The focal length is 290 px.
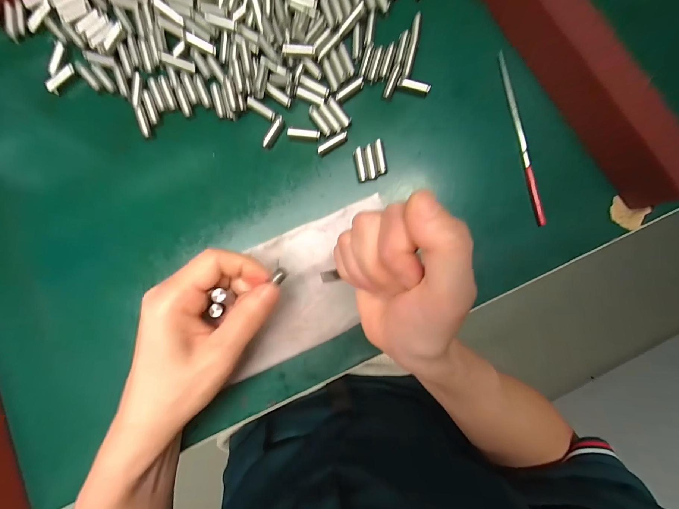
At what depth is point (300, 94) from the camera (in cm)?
22.1

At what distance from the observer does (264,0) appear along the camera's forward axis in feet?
0.698

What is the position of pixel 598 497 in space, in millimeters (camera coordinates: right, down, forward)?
(153, 144, 170)

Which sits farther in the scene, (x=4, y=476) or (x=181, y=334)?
(x=4, y=476)

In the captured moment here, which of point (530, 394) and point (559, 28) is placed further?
point (530, 394)

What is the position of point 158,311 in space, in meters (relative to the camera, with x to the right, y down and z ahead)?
(-0.095, 0.030, 0.151)

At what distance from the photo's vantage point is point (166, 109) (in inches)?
8.78

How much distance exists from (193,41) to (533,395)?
0.382 m

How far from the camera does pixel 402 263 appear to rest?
0.131 metres

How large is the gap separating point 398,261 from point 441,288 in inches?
0.85

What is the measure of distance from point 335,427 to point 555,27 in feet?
1.235

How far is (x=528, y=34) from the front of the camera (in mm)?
219

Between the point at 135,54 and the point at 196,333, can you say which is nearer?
the point at 196,333

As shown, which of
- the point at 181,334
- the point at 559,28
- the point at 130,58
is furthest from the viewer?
the point at 130,58

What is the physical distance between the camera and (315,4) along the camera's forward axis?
222mm

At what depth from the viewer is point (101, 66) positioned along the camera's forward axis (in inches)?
8.75

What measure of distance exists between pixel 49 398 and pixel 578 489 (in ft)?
1.316

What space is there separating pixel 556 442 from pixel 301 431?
23.0 centimetres

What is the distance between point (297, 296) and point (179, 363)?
3.50 inches

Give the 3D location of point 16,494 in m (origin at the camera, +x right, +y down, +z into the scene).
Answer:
(-0.236, 0.175, 0.210)

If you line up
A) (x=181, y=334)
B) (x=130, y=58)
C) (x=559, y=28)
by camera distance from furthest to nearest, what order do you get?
(x=130, y=58) > (x=559, y=28) > (x=181, y=334)

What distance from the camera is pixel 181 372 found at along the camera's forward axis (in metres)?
0.150

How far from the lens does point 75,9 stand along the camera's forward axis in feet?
0.731
